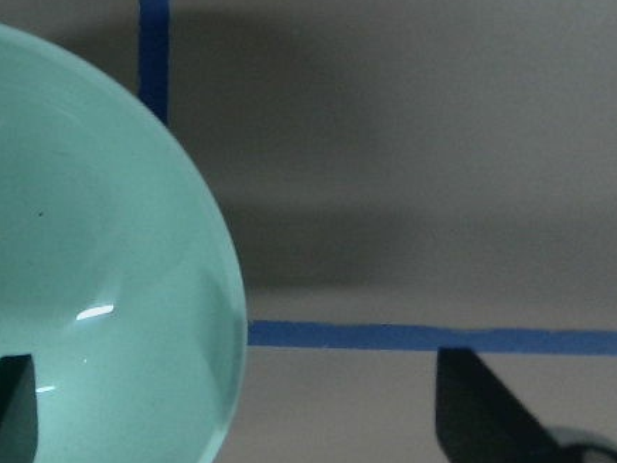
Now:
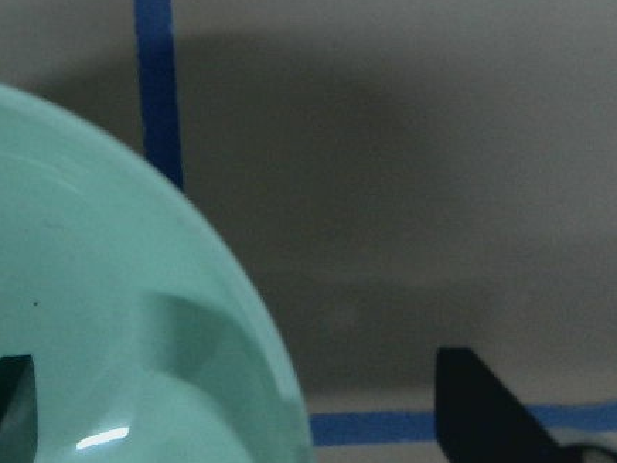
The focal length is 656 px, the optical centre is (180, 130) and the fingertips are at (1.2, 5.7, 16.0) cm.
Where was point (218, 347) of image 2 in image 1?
[186, 258]
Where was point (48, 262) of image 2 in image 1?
[56, 181]
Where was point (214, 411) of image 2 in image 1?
[178, 306]
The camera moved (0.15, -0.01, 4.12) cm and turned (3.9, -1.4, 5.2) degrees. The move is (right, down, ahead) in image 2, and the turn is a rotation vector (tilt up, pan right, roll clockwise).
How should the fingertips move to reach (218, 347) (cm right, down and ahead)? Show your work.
Same point in image 1: (186, 258)
Lens distortion: small
Without the rotation = (186, 258) rotated by (-3.9, 1.4, -5.2) degrees = (216, 303)
Disparity in y = 303 - 347 = -44 px
Pixels from centre = 303 - 130 = 173 px
Depth = (focal length * move down - pixels from centre * move ahead) / disparity = (656 * (-0.01) - 173 * 4.12) / (-44) = (-6.56 - 712.76) / (-44) = -719.32 / (-44) = 16.3 cm
Right of the camera = (x - centre x) * depth / focal length = (218 - 180) * 16.3 / 656 = 0.9 cm
Down from the camera = (y - centre y) * depth / focal length = (347 - 130) * 16.3 / 656 = 5.4 cm
From the fingertips = (right, down, depth) - fingertips = (0.9, 5.4, 16.3) - (1.2, 5.7, 16.0) = (-0.3, -0.3, 0.3) cm
Would the fingertips close on that exact spot? yes
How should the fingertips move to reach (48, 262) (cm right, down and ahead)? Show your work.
Same point in image 1: (56, 181)
Lens distortion: small
Without the rotation = (56, 181) rotated by (-3.9, 1.4, -5.2) degrees = (79, 236)
Disparity in x = 79 - 48 = 31 px
Pixels from centre = 79 - 180 = -101 px
Depth = (focal length * move right - pixels from centre * move ahead) / disparity = (656 * 0.15 - (-101) * 4.12) / 31 = (98.4 - (-416.12)) / 31 = 514.52 / 31 = 16.6 cm
Right of the camera = (x - centre x) * depth / focal length = (48 - 180) * 16.6 / 656 = -3.3 cm
Down from the camera = (y - centre y) * depth / focal length = (262 - 130) * 16.6 / 656 = 3.3 cm
From the fingertips = (right, down, depth) - fingertips = (-3.3, 3.3, 16.6) - (1.2, 5.7, 16.0) = (-4.5, -2.4, 0.6) cm
Would the fingertips close on that exact spot? no
